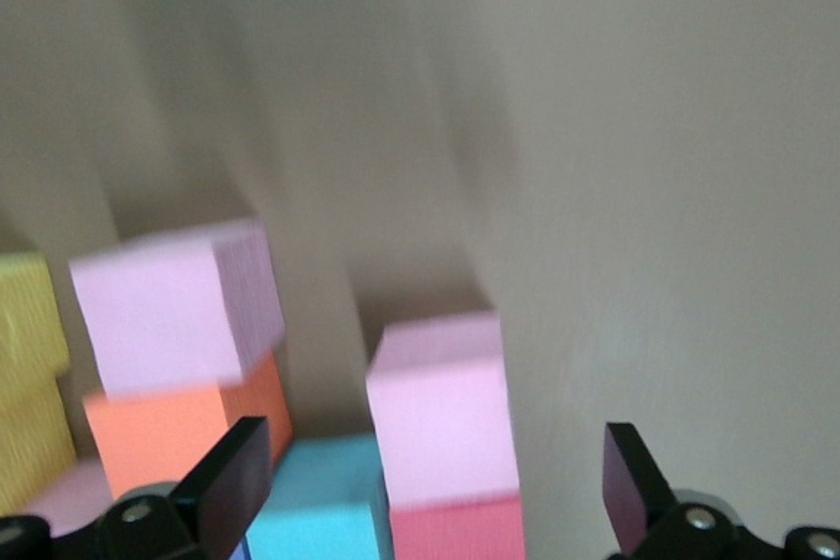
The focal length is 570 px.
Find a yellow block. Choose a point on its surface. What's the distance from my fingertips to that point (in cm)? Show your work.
Where the fingertips would meet: pixel (438, 451), depth ≈ 16.4 cm
Yellow block: pixel (34, 351), depth ≈ 28.1 cm
Forward = object depth - fingertip depth = 28.1 - 16.4 = 11.7 cm
Right of the fingertips ≈ -20.9 cm
Down from the fingertips ≈ -0.5 cm
Distance = sqrt(forward^2 + right^2 + down^2) = sqrt(11.7^2 + (-20.9)^2 + (-0.5)^2) = 24.0 cm
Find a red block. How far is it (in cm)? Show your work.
Pixel: (466, 541)
Opposite edges: (394, 550), (524, 538)
Span in pixels = sqrt((524 - 394)^2 + (550 - 538)^2) = 131 px
Real span ≈ 5.5 cm
Distance from the camera = focal length * real span / span in pixels = 570 * 5.5 / 131 = 23.9 cm
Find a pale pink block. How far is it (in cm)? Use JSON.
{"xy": [76, 500], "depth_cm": 27.9}
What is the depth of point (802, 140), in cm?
27.7
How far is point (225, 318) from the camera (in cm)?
23.6
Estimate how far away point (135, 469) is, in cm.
25.2
